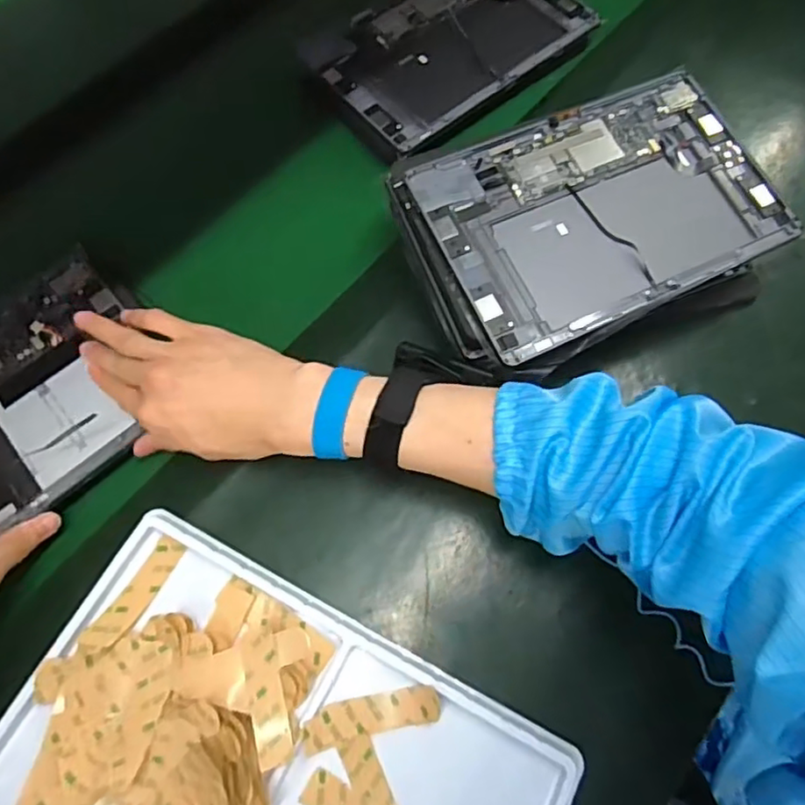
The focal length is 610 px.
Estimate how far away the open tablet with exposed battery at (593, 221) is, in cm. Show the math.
Opposite edges: (425, 291), (746, 149)
Physical size ≈ 26.1 cm
Size in the image = √((746 − 425)² + (291 − 149)²) = 351 px
Depth = focal length × physical size / size in the image = 610 × 26.1 / 351 = 45.4 cm
